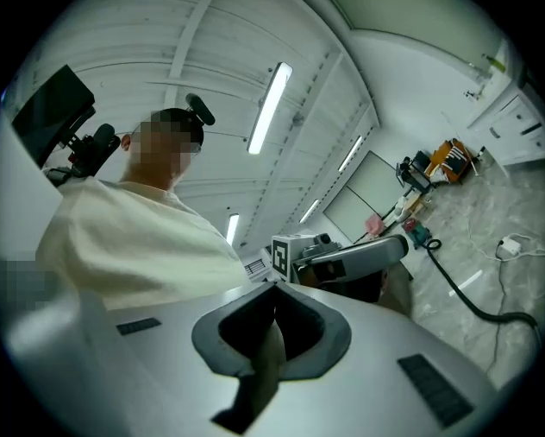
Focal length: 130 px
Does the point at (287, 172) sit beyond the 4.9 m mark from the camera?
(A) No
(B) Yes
A
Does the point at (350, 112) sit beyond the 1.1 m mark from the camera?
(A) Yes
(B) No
A
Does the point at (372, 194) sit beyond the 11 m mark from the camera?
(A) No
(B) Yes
A
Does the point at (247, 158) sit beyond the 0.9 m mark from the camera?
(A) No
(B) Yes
B
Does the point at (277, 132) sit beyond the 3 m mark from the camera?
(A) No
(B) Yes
A
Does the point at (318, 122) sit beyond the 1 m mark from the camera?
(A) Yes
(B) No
A
